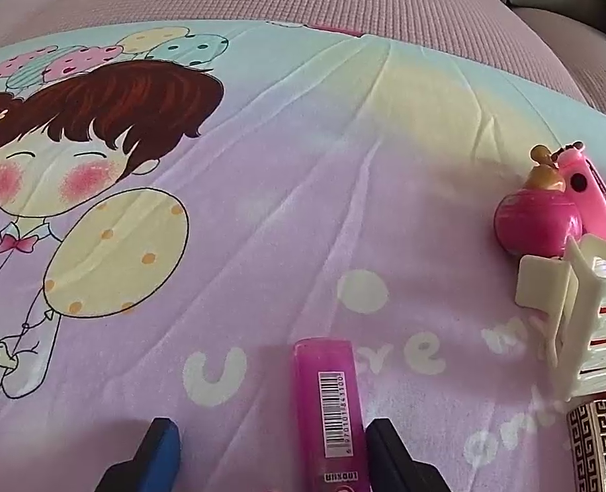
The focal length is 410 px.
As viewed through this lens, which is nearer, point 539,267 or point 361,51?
point 539,267

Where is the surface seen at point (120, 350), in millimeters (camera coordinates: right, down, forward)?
(-63, 34, 126)

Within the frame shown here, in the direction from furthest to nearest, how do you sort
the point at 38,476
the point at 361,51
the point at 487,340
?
1. the point at 361,51
2. the point at 487,340
3. the point at 38,476

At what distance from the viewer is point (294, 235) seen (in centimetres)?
16.0

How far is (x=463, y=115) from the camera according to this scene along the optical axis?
229 millimetres

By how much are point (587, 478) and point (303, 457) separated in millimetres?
105

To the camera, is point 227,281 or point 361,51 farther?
point 361,51

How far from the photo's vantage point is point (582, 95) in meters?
0.402

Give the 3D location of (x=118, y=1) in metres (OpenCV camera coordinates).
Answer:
(-0.211, -0.315, 0.399)

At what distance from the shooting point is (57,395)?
113mm

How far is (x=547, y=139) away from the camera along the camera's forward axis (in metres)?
0.230

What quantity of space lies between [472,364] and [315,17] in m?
0.340

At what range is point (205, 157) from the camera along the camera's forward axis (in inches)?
7.29

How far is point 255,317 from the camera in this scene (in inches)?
5.42

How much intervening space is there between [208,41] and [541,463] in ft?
1.045

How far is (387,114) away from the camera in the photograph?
0.219 metres

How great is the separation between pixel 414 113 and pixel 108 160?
0.549ft

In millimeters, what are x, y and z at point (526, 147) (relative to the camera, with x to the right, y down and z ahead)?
(136, -66, 218)

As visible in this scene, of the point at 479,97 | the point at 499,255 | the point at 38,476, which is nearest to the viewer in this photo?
the point at 38,476

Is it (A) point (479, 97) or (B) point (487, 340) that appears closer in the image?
(B) point (487, 340)

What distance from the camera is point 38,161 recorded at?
18.4 cm

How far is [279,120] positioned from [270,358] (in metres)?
0.129

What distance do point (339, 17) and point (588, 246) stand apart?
0.324 m
